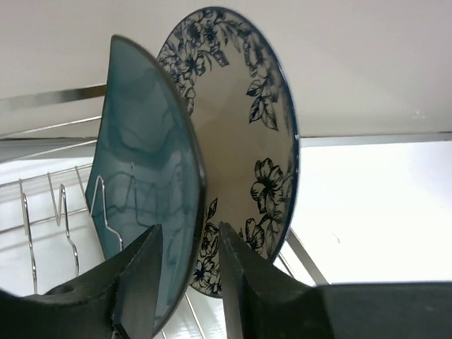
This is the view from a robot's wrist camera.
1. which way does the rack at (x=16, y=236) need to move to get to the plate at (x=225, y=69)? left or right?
right
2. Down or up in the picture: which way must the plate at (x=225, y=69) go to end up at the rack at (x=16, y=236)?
down
